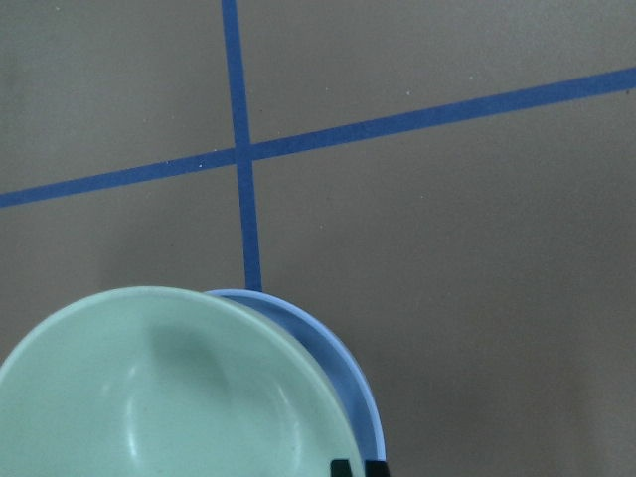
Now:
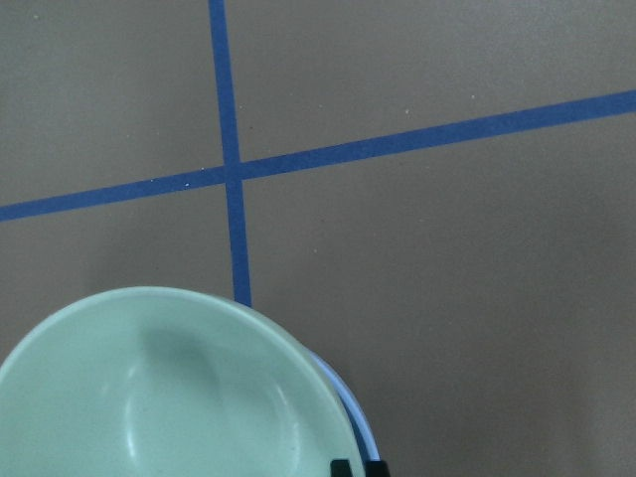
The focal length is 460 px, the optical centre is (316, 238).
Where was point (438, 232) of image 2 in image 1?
[438, 207]
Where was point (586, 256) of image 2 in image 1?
[578, 228]
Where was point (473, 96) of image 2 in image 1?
[471, 78]
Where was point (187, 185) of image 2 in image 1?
[200, 166]
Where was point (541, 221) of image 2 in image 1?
[535, 195]
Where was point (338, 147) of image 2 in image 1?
[343, 128]
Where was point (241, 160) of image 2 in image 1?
[252, 142]
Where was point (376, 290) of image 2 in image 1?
[378, 263]
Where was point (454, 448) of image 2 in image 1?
[452, 410]
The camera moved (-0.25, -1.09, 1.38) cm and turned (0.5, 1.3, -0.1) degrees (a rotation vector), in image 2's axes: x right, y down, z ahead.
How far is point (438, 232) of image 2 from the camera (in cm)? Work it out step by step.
In image 1: (438, 207)
Lens distortion: small
Without the rotation = (438, 207) rotated by (-0.5, -1.3, 0.1) degrees = (427, 211)
Shift in y = 211 - 232 = -21 px
Pixels from centre = 211 - 238 = -27 px
Depth = (focal length * move down - pixels from centre * move ahead) / shift = (460 * (-1.09) - (-27) * 1.38) / (-21) = (-501.4 - (-37.26)) / (-21) = -464.14 / (-21) = 22.1 cm
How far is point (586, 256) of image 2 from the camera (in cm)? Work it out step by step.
In image 1: (578, 228)
Lens distortion: small
Without the rotation = (578, 228) rotated by (-0.5, -1.3, 0.1) degrees = (564, 233)
Shift in y = 233 - 256 = -23 px
Pixels from centre = 233 - 238 = -5 px
Depth = (focal length * move down - pixels from centre * move ahead) / shift = (460 * (-1.09) - (-5) * 1.38) / (-23) = (-501.4 - (-6.9)) / (-23) = -494.5 / (-23) = 21.5 cm
